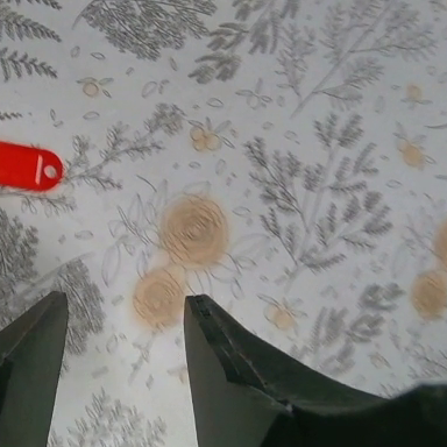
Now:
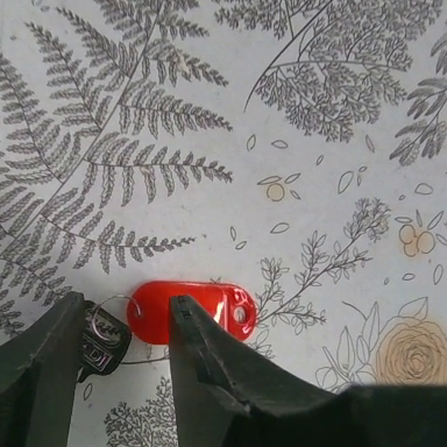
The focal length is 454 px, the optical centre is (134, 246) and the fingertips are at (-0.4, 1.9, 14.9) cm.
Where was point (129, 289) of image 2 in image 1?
out of view
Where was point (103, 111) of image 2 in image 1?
out of view
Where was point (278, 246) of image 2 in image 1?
[88, 128]
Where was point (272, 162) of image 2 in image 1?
[91, 68]
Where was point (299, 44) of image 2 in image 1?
out of view
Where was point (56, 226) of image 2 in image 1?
out of view
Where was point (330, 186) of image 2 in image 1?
[136, 91]
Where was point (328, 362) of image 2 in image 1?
[121, 217]
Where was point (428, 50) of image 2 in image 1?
[231, 2]
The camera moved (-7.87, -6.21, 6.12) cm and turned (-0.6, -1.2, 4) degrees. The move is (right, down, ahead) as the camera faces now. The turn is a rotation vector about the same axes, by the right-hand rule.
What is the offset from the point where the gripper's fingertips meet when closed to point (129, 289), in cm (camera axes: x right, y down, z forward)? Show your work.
In image 1: out of view, so can't triangulate
Depth by eye ≈ 16.0 cm
Right of the camera = (x - centre x) × depth / focal length = (129 - 134) × 16.0 / 454 = -0.2 cm
Down from the camera = (y - centre y) × depth / focal length = (289 - 246) × 16.0 / 454 = 1.5 cm
Offset = (right, down, depth) - fingertips = (-0.2, 1.5, 16.0) - (-0.4, 1.9, 14.9) = (0.2, -0.4, 1.1) cm
Between the fingers? maybe
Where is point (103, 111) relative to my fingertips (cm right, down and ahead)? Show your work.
In image 1: out of view, so can't triangulate
Depth by eye ≈ 16.4 cm
Right of the camera = (x - centre x) × depth / focal length = (103 - 134) × 16.4 / 454 = -1.1 cm
Down from the camera = (y - centre y) × depth / focal length = (111 - 246) × 16.4 / 454 = -4.9 cm
Offset = (right, down, depth) - fingertips = (-1.1, -4.9, 16.4) - (-0.4, 1.9, 14.9) = (-0.7, -6.8, 1.5) cm
Between the fingers? no
